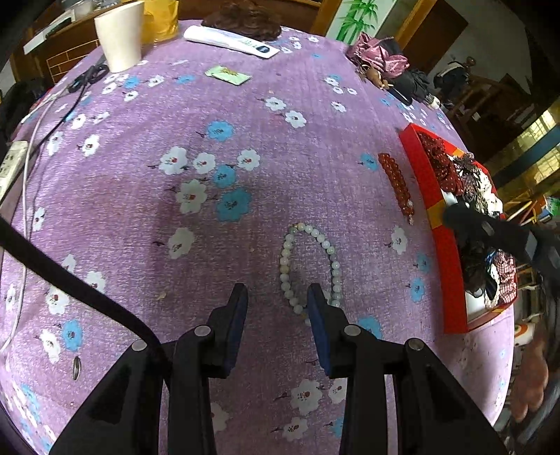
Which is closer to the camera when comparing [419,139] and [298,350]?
[298,350]

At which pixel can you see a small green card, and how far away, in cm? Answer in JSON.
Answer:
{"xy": [227, 74], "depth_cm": 19.9}

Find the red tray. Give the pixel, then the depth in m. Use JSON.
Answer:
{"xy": [445, 245], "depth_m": 0.175}

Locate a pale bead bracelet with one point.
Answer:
(308, 266)

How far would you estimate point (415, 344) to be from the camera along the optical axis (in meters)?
0.06

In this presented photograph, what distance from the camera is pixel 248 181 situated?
158 millimetres

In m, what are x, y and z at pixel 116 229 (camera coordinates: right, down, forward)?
(-0.113, -0.003, 0.119)

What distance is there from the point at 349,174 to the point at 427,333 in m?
0.17

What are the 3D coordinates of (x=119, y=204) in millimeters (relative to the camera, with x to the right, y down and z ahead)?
(-116, -22, 125)

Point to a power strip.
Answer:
(10, 164)

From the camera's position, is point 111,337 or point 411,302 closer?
point 111,337

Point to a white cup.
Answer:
(119, 38)

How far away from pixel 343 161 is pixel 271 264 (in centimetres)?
12.4

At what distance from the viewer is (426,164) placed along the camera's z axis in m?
0.20

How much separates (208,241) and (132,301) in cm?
6.5

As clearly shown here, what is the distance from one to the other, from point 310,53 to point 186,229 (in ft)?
1.27

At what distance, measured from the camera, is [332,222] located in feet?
0.54

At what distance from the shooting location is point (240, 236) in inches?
5.60

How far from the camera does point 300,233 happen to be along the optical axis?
0.15 metres

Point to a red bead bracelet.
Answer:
[397, 185]

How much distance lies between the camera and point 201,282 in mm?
125

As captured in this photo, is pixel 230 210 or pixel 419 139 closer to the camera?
pixel 230 210

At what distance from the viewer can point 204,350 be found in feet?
0.23
